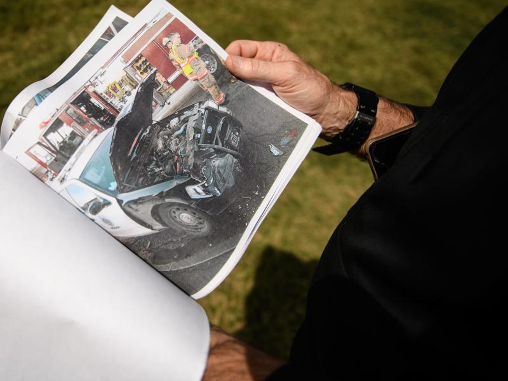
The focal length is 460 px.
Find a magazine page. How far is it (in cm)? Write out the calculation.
Location: (166, 148)
Edges: (66, 82), (267, 211)
Apparent size = √((267 - 66)² + (211 - 82)²) = 239 px
Actual size ≈ 23.0 cm
Depth = focal length · actual size / apparent size = 460 · 23.0 / 239 = 44.3 cm
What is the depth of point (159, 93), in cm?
45.5
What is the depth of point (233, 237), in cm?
45.3
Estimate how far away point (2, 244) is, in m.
0.351
